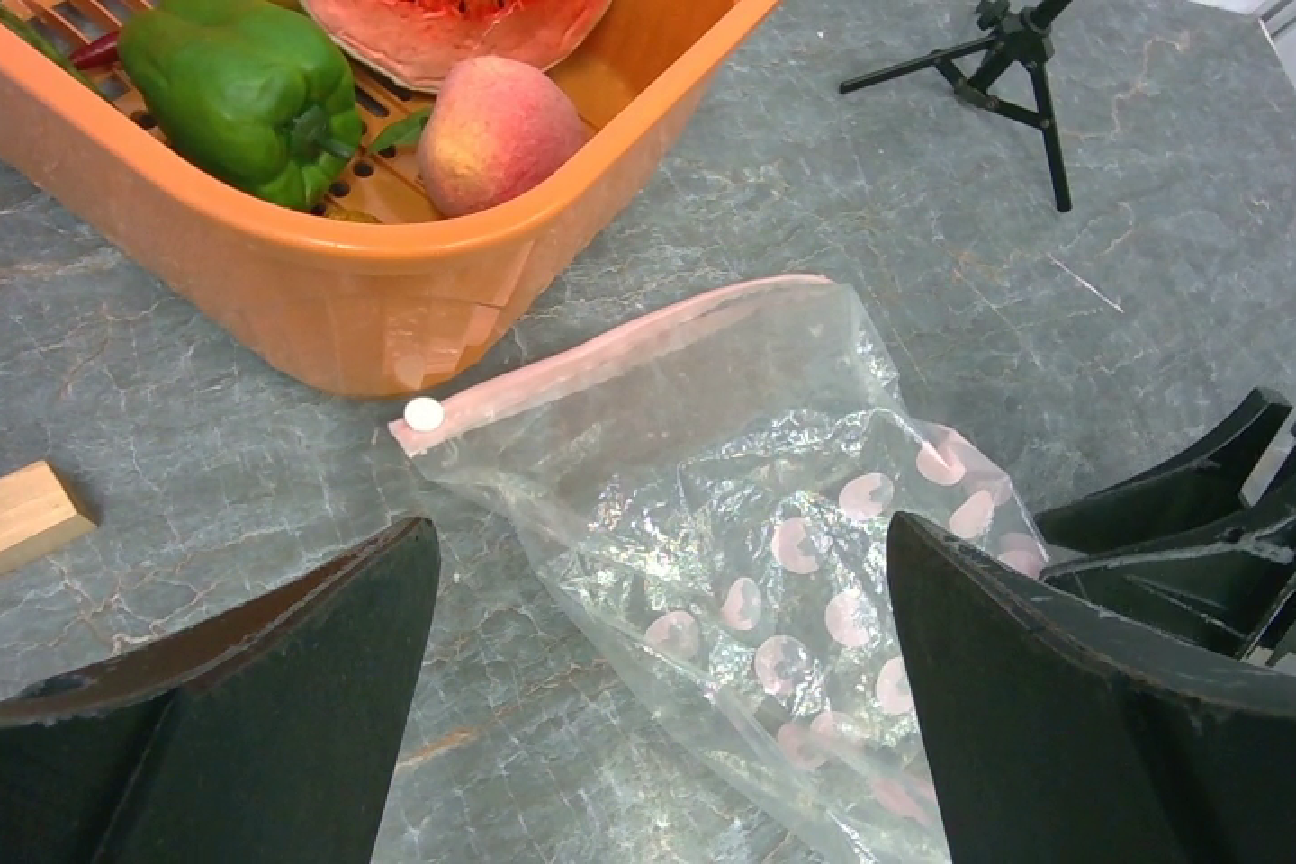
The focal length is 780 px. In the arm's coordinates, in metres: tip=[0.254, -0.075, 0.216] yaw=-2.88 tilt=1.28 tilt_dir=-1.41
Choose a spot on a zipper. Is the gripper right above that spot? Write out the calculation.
Zipper: at (616, 353)
Where the gripper would land: (508, 648)
Error right in the picture ≈ 0.039 m
Error up in the picture ≈ 0.135 m
Picture right, in the arm's axes = (cos(yaw), sin(yaw)) = (cos(-2.88), sin(-2.88)) = (-0.966, -0.259)
Picture up, in the arm's axes = (-sin(yaw), cos(yaw)) = (0.259, -0.966)
Move = error right · picture right + error up · picture up = 0.039 · (-0.966, -0.259) + 0.135 · (0.259, -0.966) = (-0.003, -0.141) m
Goal = tip + move = (0.254, -0.075) + (-0.003, -0.141) = (0.251, -0.216) m
Length of the move = √((-0.003)² + (-0.141)²) = 0.141 m
Lined up (within 0.02 m)? 0.141 ≥ 0.02, so no
